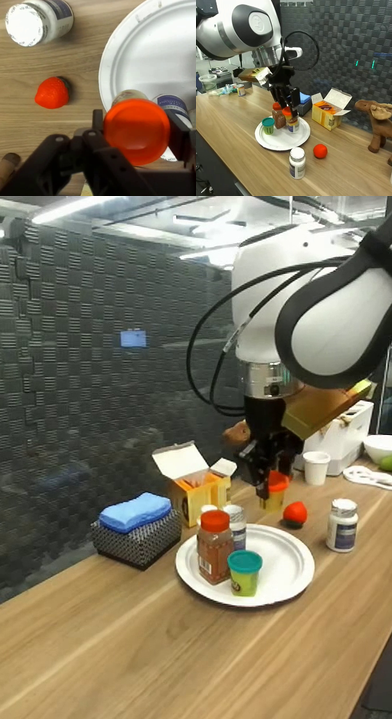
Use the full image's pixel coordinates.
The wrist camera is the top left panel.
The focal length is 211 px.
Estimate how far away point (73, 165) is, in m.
0.12
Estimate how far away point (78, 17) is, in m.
0.27
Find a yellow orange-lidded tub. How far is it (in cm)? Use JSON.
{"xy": [137, 137], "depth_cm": 15.2}
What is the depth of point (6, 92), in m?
0.34
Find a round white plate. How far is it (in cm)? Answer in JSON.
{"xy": [160, 46], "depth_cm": 25.6}
